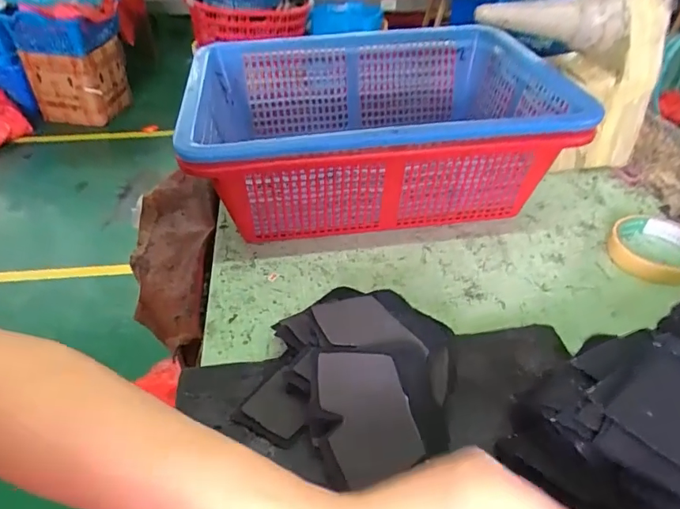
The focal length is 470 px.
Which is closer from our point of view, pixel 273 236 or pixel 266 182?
pixel 266 182

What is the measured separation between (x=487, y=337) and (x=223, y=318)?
9.14 inches

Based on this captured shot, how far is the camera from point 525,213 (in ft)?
1.80

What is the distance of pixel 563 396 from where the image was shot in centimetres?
28.3

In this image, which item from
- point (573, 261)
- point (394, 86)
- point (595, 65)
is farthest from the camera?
point (394, 86)

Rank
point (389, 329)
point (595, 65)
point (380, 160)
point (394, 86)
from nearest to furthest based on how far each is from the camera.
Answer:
point (389, 329) < point (380, 160) < point (595, 65) < point (394, 86)

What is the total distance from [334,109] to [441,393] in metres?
0.47

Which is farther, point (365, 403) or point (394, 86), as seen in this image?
point (394, 86)

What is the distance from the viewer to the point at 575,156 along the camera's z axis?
59.8 cm

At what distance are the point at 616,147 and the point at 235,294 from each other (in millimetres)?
514

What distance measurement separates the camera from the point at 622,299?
45.3cm

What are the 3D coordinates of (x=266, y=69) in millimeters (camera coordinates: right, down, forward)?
(-105, -261, 666)

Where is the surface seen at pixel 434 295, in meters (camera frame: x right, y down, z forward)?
(0.091, 0.039, 0.451)

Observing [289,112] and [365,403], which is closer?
[365,403]

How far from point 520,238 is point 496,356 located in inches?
7.89

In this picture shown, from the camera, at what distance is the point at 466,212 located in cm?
52.5

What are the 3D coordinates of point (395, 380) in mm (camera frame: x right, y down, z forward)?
(36, 82, 307)

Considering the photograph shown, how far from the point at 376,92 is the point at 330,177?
0.897 feet

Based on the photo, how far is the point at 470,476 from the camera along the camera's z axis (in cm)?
20.8

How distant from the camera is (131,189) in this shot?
210.3 centimetres

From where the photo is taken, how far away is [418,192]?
485 millimetres

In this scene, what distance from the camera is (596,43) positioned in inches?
21.19

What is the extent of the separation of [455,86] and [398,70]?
3.52 inches
